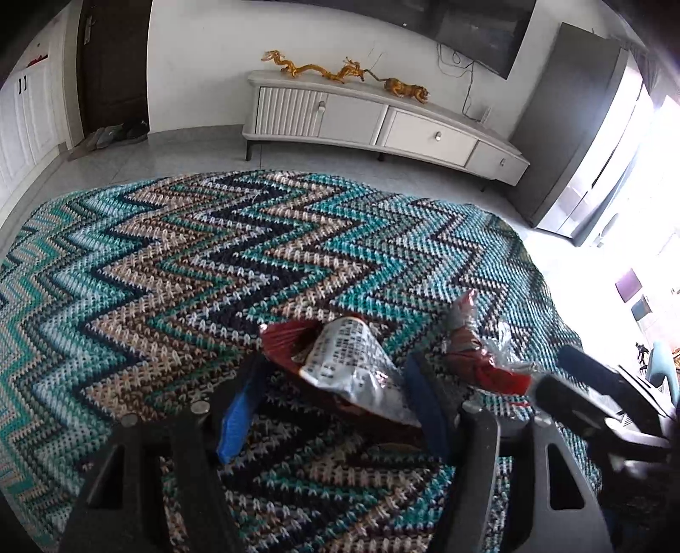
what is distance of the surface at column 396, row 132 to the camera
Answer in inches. 43.8 in
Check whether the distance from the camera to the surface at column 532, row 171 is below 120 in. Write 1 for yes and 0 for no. 1
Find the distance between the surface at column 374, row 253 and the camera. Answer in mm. 180 mm
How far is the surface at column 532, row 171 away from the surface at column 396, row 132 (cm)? 113.8 cm
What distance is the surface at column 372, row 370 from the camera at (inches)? 3.8 in
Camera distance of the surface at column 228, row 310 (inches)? 5.1 in
